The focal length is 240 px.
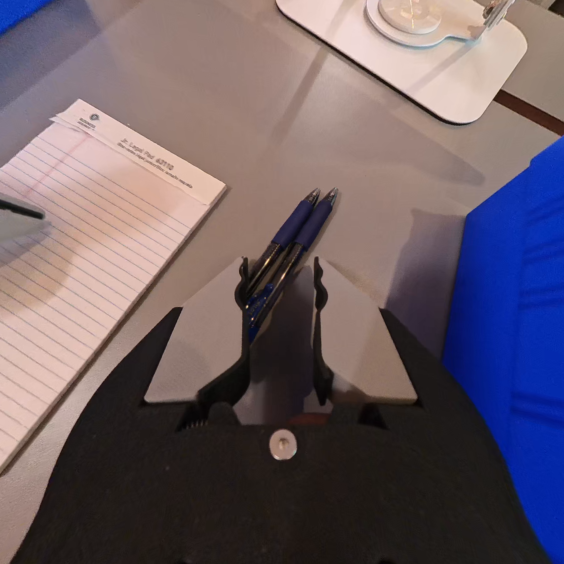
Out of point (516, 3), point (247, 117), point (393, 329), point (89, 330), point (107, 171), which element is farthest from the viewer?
point (516, 3)

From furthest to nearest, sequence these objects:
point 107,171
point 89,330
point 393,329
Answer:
point 107,171 → point 89,330 → point 393,329

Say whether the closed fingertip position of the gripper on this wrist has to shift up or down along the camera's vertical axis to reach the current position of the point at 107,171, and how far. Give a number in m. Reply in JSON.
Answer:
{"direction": "up", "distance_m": 0.063}

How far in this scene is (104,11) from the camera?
0.672ft

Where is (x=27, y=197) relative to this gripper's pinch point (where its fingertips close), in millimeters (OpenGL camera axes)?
(-168, 41, -3)

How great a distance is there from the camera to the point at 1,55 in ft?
0.60

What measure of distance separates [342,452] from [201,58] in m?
0.28

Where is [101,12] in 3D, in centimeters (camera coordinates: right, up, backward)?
(-15.6, 23.2, -20.4)

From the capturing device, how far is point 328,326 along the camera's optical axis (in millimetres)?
85

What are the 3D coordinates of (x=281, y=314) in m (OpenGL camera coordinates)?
(0.000, -0.021, -0.153)

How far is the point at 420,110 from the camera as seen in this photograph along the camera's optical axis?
0.693ft

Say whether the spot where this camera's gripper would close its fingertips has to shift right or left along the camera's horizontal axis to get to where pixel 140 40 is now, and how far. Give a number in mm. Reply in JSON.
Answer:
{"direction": "left", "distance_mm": 119}

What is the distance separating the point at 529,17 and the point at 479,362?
1.312 feet

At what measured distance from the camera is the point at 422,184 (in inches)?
7.50

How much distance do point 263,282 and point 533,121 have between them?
29.6cm

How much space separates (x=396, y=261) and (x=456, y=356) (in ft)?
0.23

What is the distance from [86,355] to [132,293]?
0.136 ft

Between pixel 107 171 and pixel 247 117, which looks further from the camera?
pixel 247 117

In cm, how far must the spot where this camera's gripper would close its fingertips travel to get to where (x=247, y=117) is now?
12.8

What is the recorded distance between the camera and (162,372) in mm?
68

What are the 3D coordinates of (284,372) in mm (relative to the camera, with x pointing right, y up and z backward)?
(2, -55, -145)

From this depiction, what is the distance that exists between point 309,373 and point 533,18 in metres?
0.45

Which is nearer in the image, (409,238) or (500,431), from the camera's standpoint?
(500,431)

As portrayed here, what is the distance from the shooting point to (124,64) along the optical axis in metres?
0.19

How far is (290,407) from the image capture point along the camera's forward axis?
14.0 cm

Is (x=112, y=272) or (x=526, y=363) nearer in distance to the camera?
(x=526, y=363)

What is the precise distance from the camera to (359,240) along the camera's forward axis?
0.17 meters
